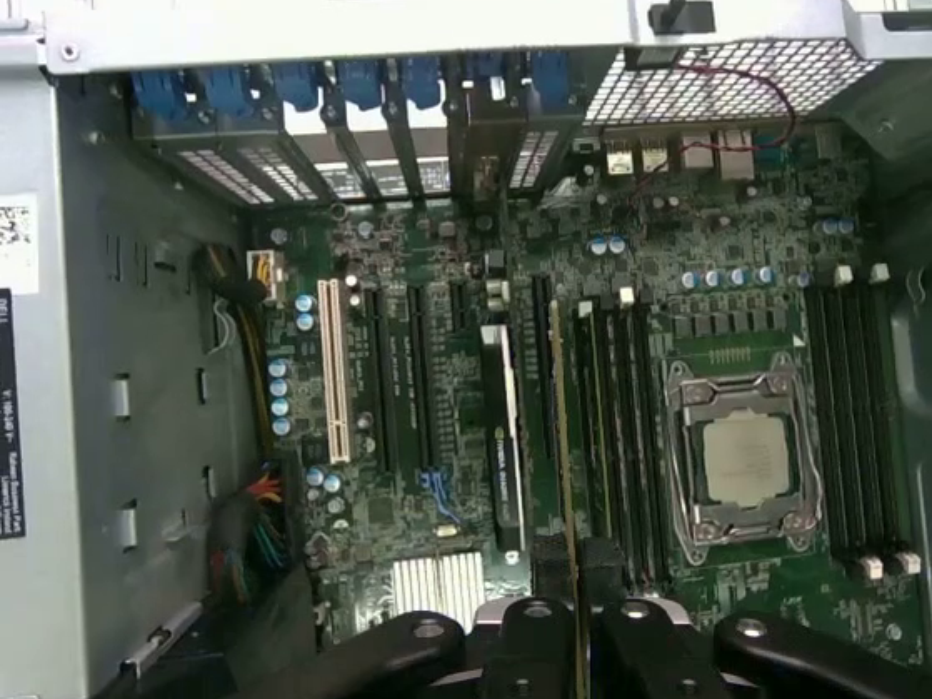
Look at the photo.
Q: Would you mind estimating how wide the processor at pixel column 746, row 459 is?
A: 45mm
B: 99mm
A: A: 45mm
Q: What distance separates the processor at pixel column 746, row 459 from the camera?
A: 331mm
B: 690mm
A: A: 331mm
